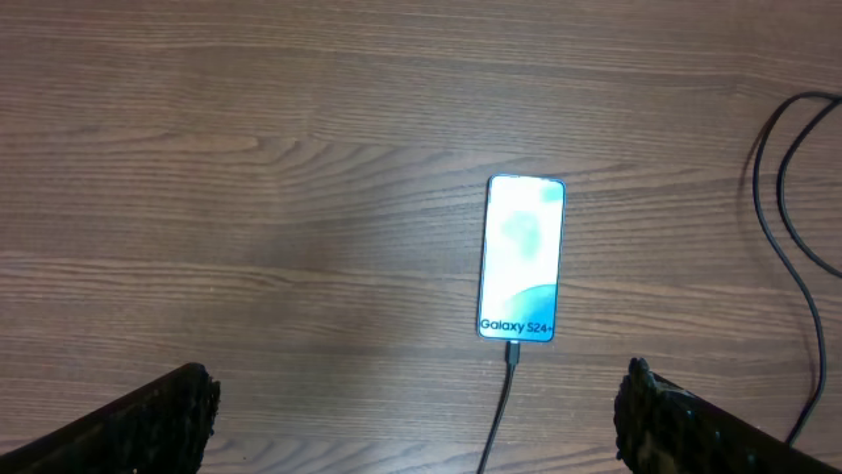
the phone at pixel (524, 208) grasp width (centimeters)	7
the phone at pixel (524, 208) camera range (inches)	16
